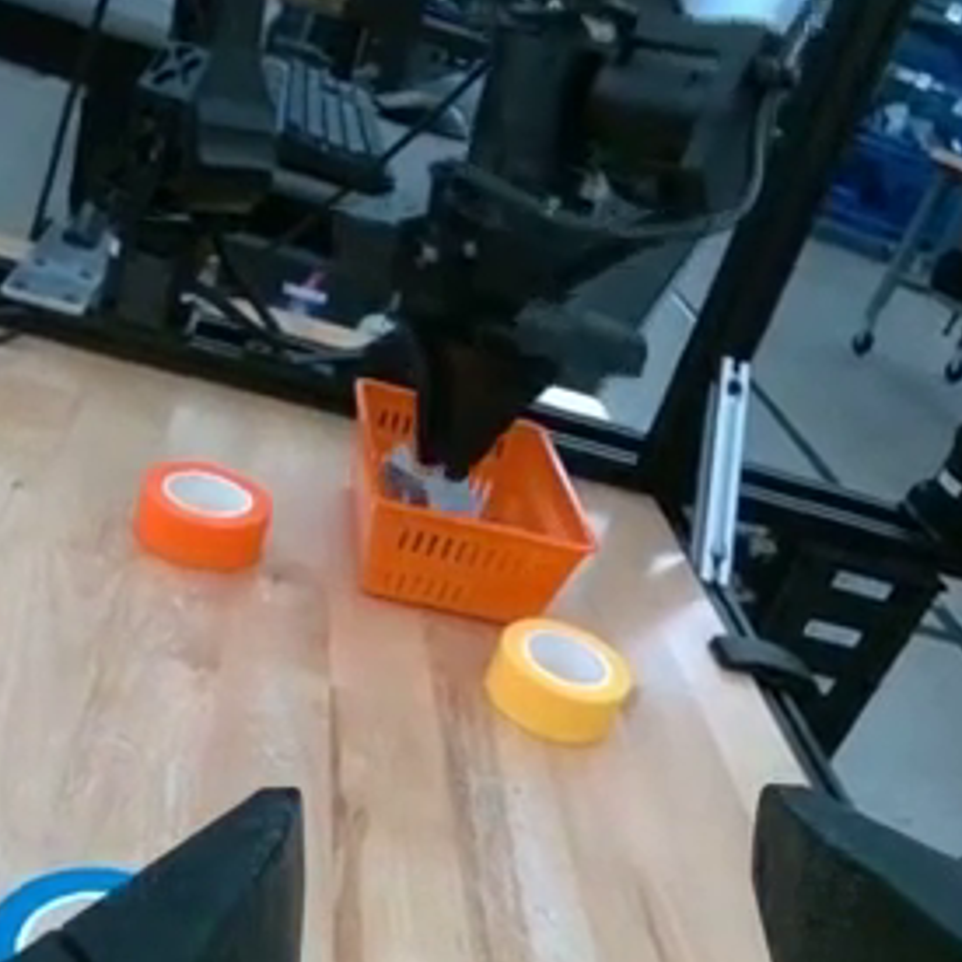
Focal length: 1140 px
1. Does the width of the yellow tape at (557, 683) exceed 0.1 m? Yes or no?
no
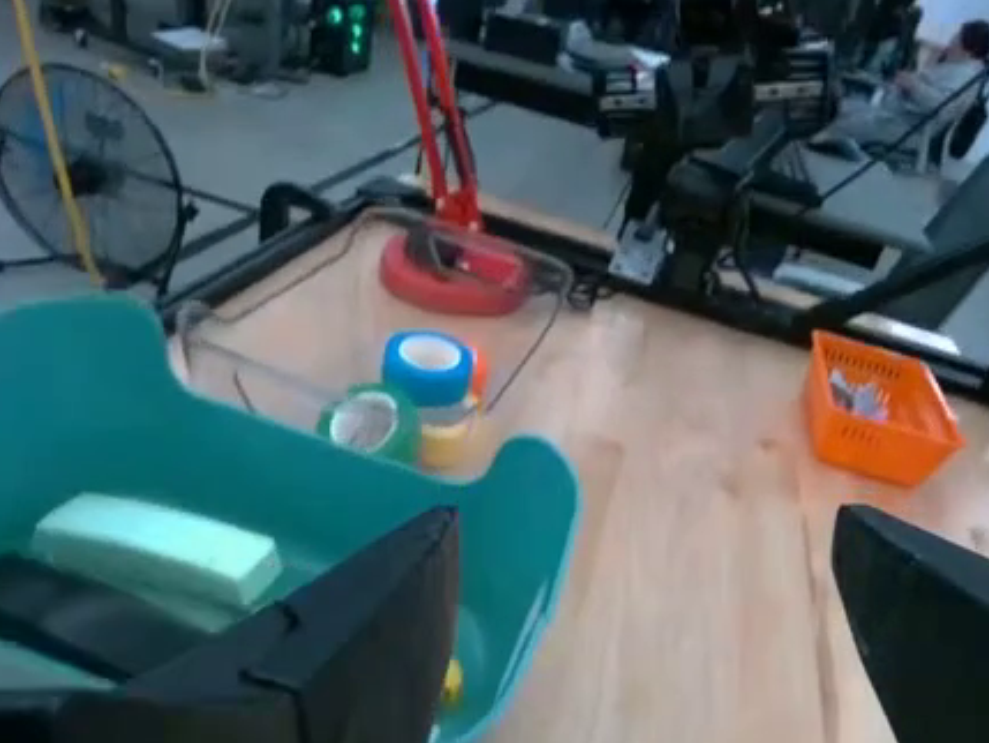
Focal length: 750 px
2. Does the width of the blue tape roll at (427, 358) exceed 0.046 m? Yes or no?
yes
